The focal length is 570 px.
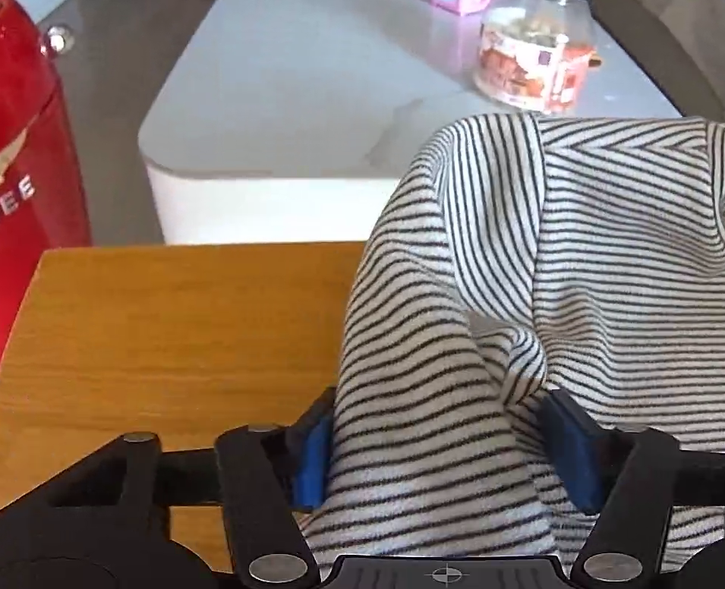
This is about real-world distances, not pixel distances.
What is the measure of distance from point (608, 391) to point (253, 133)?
0.427 meters

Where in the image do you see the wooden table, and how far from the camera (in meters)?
(168, 341), 0.204 meters

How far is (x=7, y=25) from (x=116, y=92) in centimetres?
120.9

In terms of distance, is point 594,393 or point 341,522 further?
point 594,393

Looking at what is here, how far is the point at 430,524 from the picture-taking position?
0.108m

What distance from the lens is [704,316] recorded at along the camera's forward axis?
18.5cm

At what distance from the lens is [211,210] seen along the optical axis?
491 millimetres

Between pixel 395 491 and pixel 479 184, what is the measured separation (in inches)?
3.83

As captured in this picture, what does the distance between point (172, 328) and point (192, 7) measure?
2.088 meters

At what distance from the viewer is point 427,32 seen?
0.692m

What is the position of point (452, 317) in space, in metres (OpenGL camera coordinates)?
(0.021, -0.005, -0.129)

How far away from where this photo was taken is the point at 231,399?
0.618 ft

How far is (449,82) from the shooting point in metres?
0.593

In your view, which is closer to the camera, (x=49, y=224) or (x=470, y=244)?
(x=470, y=244)

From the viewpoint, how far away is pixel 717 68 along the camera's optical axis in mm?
1069

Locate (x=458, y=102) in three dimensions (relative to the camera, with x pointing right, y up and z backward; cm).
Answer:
(9.7, 20.0, -56.3)

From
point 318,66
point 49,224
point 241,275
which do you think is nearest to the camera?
point 241,275

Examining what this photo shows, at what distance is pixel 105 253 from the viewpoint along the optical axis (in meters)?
0.232

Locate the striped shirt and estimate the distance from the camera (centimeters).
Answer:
(709,296), 18.9 centimeters
